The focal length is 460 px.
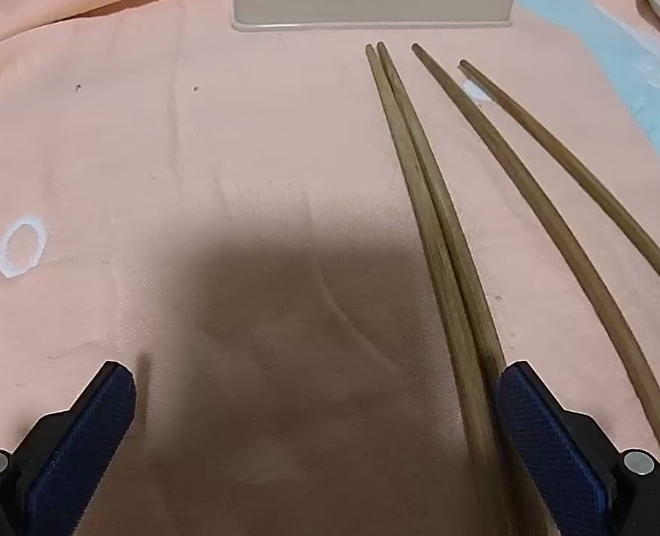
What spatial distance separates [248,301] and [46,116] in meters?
0.154

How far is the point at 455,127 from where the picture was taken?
7.69 inches

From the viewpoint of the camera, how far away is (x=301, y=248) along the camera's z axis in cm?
15.5

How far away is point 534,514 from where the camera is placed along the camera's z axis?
0.353ft

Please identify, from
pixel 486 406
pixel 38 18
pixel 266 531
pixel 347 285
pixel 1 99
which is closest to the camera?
pixel 266 531

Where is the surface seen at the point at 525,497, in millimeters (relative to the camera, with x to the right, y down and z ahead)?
(56, 67, 111)

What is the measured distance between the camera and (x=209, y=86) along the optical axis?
204 millimetres

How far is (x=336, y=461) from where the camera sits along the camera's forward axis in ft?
0.382

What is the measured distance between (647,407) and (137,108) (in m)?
0.246

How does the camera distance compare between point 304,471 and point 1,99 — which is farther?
point 1,99

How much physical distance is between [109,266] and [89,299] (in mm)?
14

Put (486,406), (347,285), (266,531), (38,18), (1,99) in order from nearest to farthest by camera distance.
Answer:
1. (266,531)
2. (486,406)
3. (347,285)
4. (1,99)
5. (38,18)

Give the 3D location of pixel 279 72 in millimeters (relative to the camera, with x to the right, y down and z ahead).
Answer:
(-25, -98, 212)

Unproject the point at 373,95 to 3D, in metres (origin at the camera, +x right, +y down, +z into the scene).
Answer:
(0.021, -0.082, 0.205)

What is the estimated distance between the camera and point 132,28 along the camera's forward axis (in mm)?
237

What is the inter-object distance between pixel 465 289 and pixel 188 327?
90 millimetres

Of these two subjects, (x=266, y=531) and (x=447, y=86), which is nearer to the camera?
(x=266, y=531)

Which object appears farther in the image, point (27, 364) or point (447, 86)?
point (447, 86)

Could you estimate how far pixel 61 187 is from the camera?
164 mm

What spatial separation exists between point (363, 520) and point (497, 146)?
0.159 metres

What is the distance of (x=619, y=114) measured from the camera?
0.217 metres

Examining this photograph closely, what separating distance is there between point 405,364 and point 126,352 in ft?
0.279

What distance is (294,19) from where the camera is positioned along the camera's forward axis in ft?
0.782
